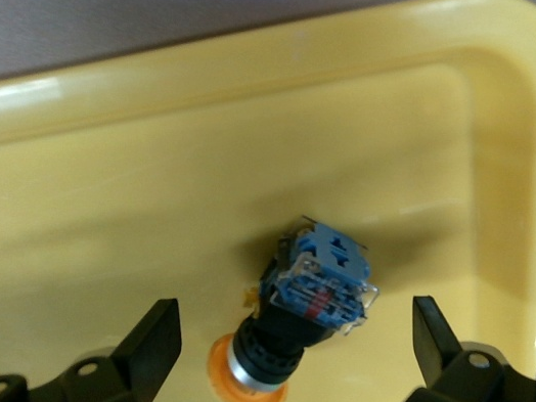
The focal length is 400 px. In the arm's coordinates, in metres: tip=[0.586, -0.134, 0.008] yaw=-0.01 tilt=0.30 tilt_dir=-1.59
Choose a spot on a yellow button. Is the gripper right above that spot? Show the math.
Yellow button: at (300, 312)
Where the gripper would land: (296, 304)
Gap right in the picture: about 0.003 m
Gap up in the picture: about 0.013 m, ignoring height (the point only appears below the landing spot because of the viewpoint)
Picture right, in the arm's axes = (cos(yaw), sin(yaw)) = (cos(-0.01), sin(-0.01)) = (1.000, -0.010)
Picture up, in the arm's axes = (-sin(yaw), cos(yaw)) = (0.010, 1.000)
Move = gap right * picture right + gap up * picture up = 0.003 * (1.000, -0.010) + 0.013 * (0.010, 1.000) = (0.003, 0.013) m
Goal = tip + move = (0.586, -0.134) + (0.003, 0.013) = (0.589, -0.121) m
Length of the move = sqrt(0.003^2 + 0.013^2) = 0.013 m
Lined up (within 0.02 m)? 0.013 < 0.02, so yes
